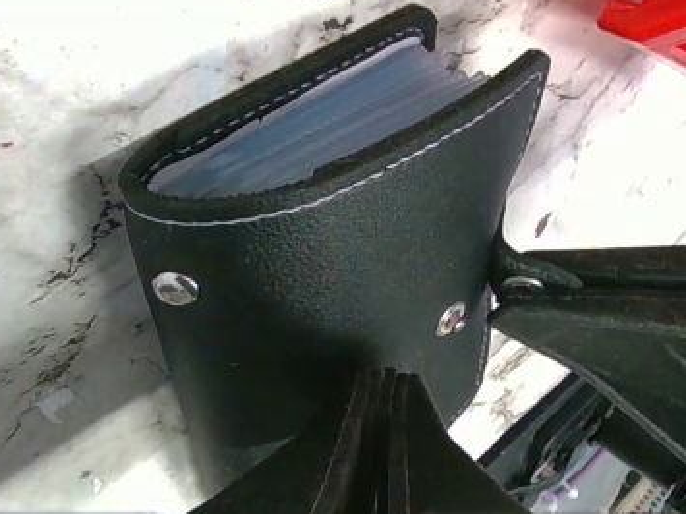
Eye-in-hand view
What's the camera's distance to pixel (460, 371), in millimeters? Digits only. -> 176
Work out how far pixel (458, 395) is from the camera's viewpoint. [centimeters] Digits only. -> 18.3
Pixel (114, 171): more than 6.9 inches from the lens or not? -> No.
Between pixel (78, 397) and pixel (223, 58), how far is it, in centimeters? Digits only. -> 6.1
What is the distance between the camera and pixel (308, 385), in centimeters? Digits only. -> 13.5
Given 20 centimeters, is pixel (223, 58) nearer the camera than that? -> Yes.
